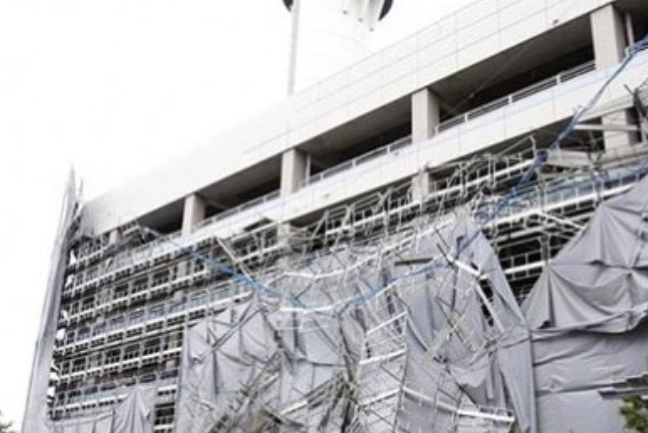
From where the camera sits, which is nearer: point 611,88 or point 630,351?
point 630,351

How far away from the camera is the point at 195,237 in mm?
34665

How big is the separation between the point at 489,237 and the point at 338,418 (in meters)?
6.29

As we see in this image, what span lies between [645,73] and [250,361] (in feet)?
45.3

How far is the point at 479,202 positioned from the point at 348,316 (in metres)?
4.58

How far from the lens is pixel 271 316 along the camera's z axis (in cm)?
2333

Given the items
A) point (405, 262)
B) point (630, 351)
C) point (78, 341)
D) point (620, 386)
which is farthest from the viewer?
point (78, 341)

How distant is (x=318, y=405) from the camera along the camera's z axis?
59.2 ft

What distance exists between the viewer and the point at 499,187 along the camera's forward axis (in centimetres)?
2218

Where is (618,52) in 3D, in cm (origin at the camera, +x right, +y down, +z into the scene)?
(839, -467, 2108)

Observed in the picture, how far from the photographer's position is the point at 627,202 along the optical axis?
54.3 feet

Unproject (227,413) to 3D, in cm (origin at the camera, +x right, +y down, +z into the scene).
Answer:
(-241, 511, 2078)

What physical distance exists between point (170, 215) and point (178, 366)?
1097 cm

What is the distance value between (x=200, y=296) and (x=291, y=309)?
1018 cm

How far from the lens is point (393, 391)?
15.9 meters

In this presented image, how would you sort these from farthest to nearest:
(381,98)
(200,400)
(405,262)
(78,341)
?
1. (78,341)
2. (381,98)
3. (200,400)
4. (405,262)

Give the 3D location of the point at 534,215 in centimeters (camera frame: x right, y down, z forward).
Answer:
(553, -2, 1976)

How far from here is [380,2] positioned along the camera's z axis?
186ft

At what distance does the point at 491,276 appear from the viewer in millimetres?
17999

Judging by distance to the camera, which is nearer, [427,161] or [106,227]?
[427,161]

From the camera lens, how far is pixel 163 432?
29.0 m

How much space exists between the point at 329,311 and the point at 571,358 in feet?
22.6

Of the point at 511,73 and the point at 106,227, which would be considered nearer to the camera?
the point at 511,73
